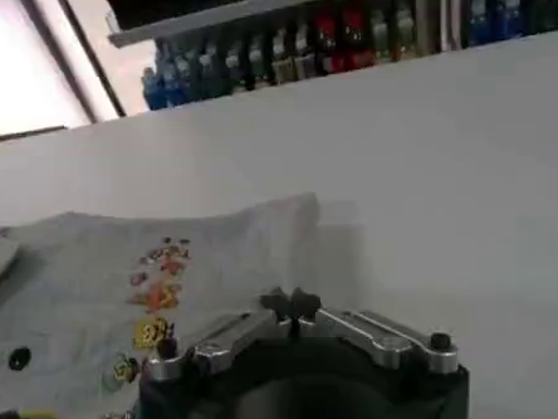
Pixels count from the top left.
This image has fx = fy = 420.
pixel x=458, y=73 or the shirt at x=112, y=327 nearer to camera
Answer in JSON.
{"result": "shirt at x=112, y=327"}
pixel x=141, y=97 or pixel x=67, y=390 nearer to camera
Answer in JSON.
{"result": "pixel x=67, y=390"}
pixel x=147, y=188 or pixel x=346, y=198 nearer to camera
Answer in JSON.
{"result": "pixel x=346, y=198"}
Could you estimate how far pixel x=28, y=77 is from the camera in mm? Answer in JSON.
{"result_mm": 2091}
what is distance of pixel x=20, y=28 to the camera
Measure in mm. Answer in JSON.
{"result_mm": 1929}
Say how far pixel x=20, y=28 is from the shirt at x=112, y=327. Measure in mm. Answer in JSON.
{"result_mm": 2206}
